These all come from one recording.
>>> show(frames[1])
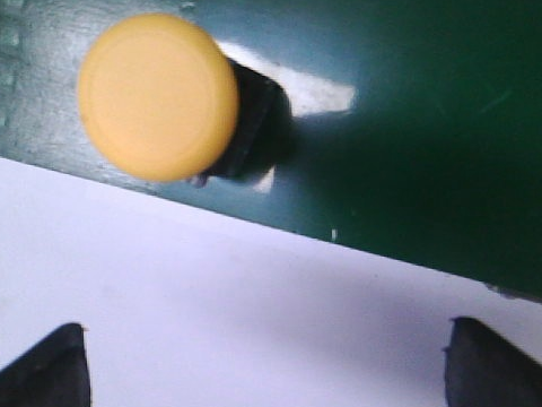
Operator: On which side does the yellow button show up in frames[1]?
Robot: Left.
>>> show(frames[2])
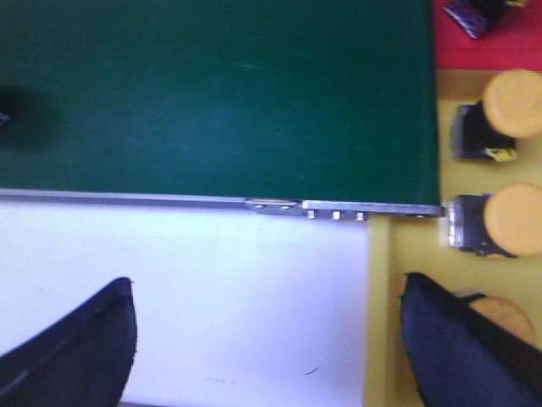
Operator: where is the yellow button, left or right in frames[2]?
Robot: Right.
